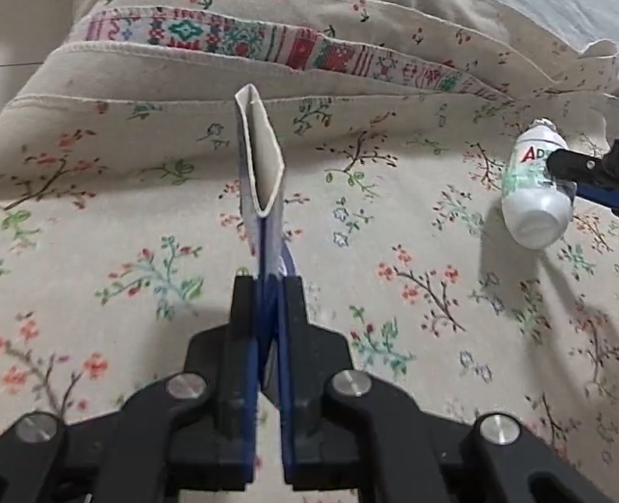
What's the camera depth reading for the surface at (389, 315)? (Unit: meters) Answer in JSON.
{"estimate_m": 0.251}
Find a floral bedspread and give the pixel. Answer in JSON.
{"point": [147, 226]}
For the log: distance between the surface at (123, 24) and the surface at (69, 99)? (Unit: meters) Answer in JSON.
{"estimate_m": 0.046}
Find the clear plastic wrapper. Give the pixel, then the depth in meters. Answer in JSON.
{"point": null, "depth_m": null}
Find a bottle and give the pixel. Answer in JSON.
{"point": [535, 188]}
